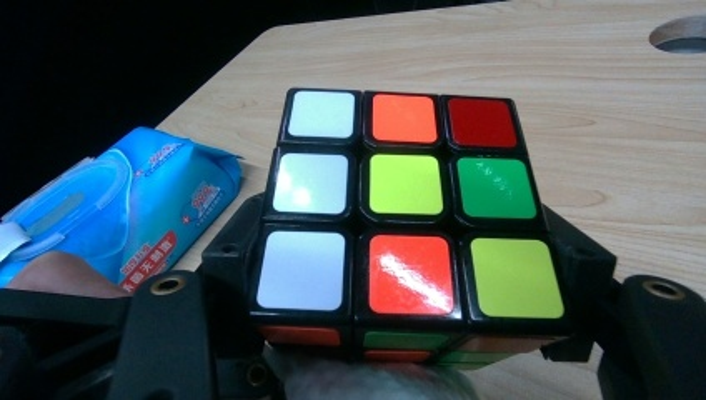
- How far from the surface at x=432, y=264 is the surface at x=120, y=154?
- Approx. 33.0 centimeters.
- Find the depth of the surface at x=646, y=247.
- Approx. 17.6 centimeters.
- What distance is the surface at x=120, y=154 from the camera at?
- Approx. 31.5 centimeters.
- How far away from the viewer does the surface at x=432, y=264 sit?
- Approx. 7.4 centimeters.
- I'd like the distance from the camera to the surface at x=518, y=37.
- Approx. 33.2 centimeters.
- What's the z-distance of the surface at x=512, y=27 from the camera?
- Approx. 34.7 centimeters.
- Range to the surface at x=468, y=175?
- Approx. 8.3 centimeters.
